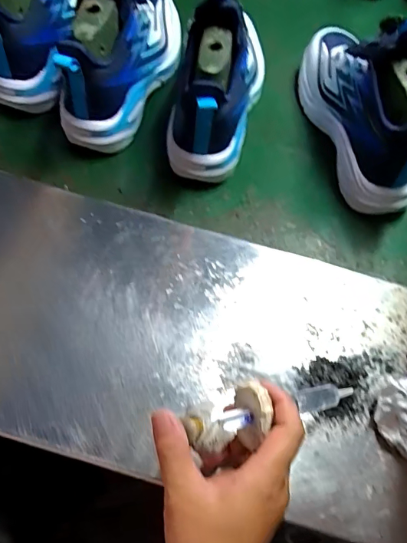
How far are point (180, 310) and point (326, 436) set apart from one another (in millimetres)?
164

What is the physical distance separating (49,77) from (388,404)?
1.567 feet

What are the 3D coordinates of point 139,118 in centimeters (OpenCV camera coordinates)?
(-7.2, -16.2, 52.3)

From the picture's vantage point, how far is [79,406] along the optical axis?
1.087ft

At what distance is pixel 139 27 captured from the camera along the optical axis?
500 millimetres

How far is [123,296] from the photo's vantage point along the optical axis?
1.273 ft

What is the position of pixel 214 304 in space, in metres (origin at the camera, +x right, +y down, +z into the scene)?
(0.010, 0.033, 0.391)

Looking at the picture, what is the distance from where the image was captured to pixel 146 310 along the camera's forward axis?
1.254 feet

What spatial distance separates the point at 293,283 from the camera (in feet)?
1.344

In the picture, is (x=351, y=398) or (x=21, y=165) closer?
(x=351, y=398)

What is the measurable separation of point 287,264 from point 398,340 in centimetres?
12.3

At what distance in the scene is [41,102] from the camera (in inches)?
20.82

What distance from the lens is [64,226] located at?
425mm

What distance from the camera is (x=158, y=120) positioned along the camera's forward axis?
550 millimetres

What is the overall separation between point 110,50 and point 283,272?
0.270 m

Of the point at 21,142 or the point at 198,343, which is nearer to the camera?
the point at 198,343

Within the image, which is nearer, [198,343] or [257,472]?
[257,472]

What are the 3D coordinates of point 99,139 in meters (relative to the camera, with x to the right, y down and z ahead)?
(-0.111, -0.133, 0.495)

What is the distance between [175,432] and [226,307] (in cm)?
16.1

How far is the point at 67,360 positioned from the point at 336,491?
0.243 metres

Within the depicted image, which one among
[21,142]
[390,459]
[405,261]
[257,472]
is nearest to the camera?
[257,472]

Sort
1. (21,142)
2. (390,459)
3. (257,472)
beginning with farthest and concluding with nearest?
(21,142), (390,459), (257,472)

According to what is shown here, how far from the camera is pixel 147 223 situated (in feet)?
1.415
